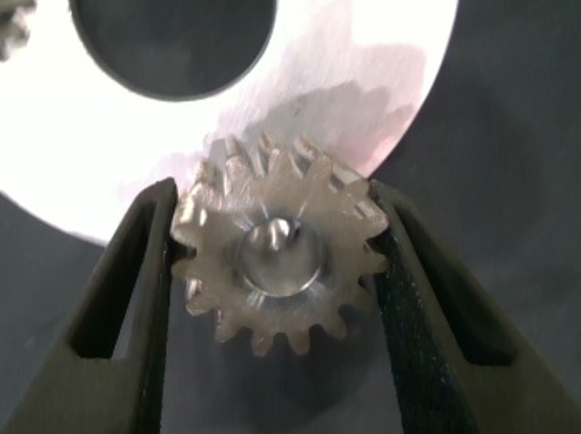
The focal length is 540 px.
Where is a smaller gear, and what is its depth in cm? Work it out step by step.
Location: (278, 218)
Opposite edges: (279, 147), (279, 333)
Size in the image = 333 − 147 = 186 px
Actual size ≈ 3.8 cm
Distance = focal length × actual size / size in the image = 540 × 3.8 / 186 = 11.0 cm
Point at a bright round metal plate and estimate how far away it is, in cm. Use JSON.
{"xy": [67, 140], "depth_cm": 14.5}
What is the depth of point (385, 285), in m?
0.11
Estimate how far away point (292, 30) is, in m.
0.14
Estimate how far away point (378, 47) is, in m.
0.14
